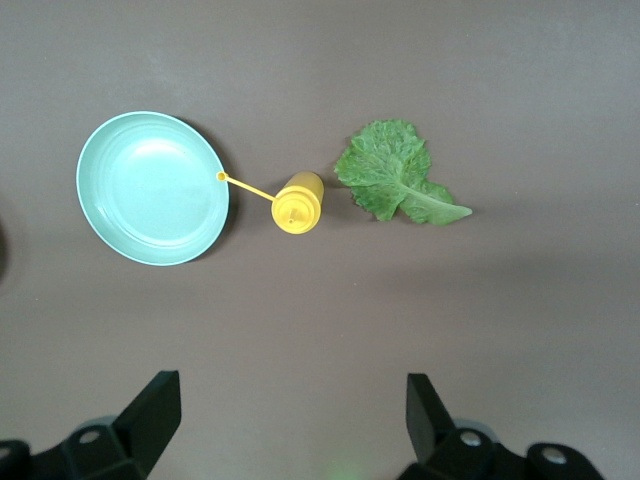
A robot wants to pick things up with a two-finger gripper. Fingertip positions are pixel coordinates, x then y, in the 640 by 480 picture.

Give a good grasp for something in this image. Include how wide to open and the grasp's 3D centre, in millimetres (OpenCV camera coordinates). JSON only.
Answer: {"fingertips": [[290, 244], [294, 165]], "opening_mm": 82, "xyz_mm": [-30, -36, 391]}

